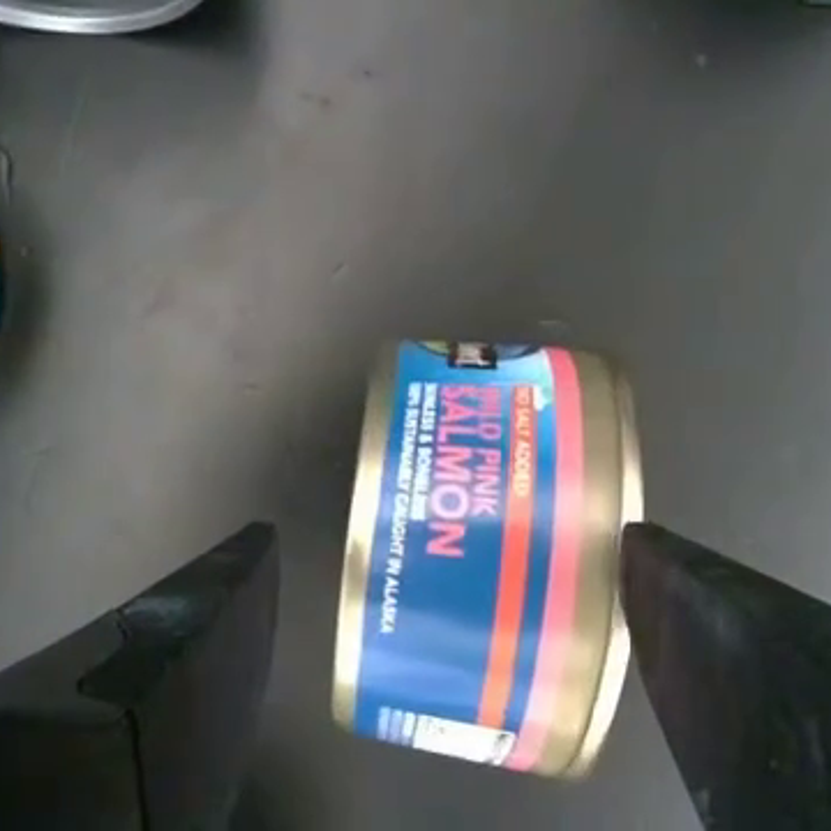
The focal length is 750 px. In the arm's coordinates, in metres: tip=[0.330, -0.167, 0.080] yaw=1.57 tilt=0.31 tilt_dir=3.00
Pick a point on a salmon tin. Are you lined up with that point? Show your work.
Salmon tin: pixel (483, 642)
Spot straight below the gripper: (423, 543)
Error right in the image ≈ 0.009 m
Error up in the image ≈ -0.015 m
Image right, in the arm's axes = (cos(yaw), sin(yaw)) = (cos(1.57), sin(1.57)) = (0.001, 1.000)
Image up, in the arm's axes = (-sin(yaw), cos(yaw)) = (-1.000, 0.001)
Move = error right × image right + error up × image up = 0.009 × (0.001, 1.000) + (-0.015) × (-1.000, 0.001) = (0.015, 0.009) m
Goal = tip + move = (0.330, -0.167) + (0.015, 0.009) = (0.345, -0.158) m
Length of the move = √(0.015² + 0.009²) = 0.017 m
Lined up (within 0.02 m)? 0.017 < 0.02, so yes
